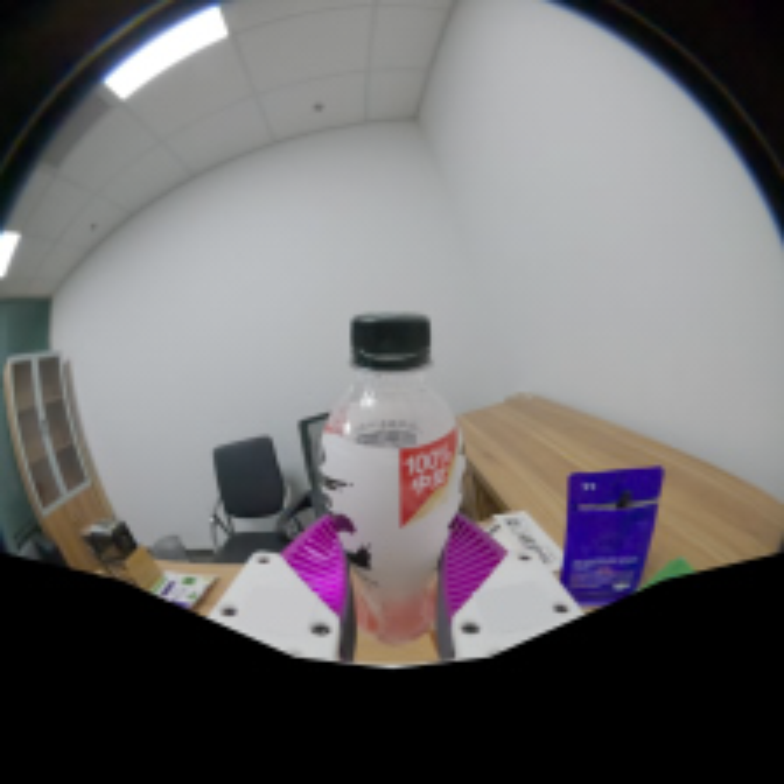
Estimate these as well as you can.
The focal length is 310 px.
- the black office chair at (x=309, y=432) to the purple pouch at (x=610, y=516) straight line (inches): 45.4
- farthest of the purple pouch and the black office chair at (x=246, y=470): black office chair
